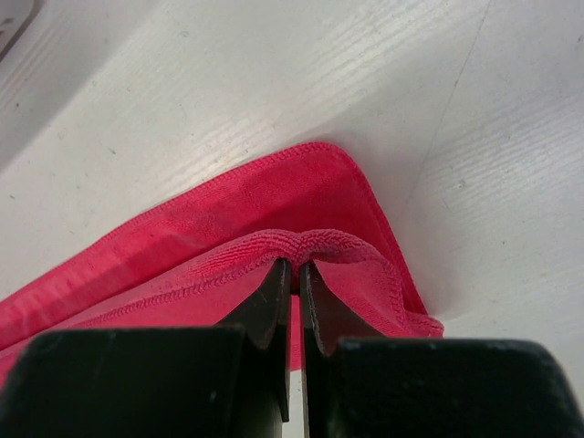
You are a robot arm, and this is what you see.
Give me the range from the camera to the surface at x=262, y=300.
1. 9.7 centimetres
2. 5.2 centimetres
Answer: 1. 9.7 centimetres
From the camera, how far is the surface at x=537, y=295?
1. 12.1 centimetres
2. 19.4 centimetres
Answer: 2. 19.4 centimetres
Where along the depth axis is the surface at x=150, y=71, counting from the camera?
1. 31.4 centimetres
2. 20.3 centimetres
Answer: 2. 20.3 centimetres
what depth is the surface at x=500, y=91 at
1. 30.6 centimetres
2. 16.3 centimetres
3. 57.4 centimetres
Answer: 2. 16.3 centimetres
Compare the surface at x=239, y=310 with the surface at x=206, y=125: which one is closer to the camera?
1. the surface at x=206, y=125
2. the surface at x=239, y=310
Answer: 2. the surface at x=239, y=310
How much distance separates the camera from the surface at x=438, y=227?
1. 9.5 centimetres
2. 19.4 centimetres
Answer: 2. 19.4 centimetres
